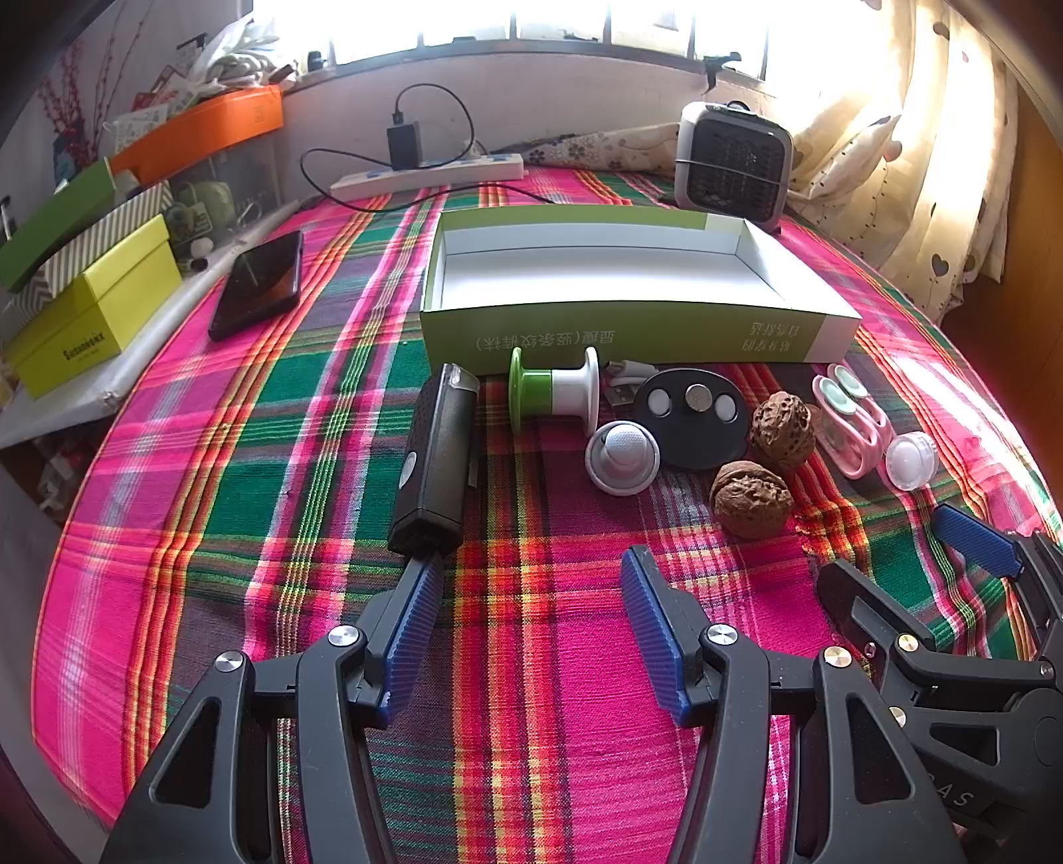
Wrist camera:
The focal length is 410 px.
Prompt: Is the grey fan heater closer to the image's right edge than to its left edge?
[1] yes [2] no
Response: [1] yes

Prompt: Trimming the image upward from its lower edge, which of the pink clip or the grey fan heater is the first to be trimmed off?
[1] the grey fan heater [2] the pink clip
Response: [2] the pink clip

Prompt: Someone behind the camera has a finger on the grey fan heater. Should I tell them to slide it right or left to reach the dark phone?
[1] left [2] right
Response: [1] left

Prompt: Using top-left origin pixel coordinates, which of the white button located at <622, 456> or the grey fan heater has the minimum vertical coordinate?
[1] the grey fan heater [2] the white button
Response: [1] the grey fan heater

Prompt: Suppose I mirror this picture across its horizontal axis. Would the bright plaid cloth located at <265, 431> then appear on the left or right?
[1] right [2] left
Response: [2] left

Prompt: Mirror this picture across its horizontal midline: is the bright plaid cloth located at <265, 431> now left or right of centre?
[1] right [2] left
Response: [2] left

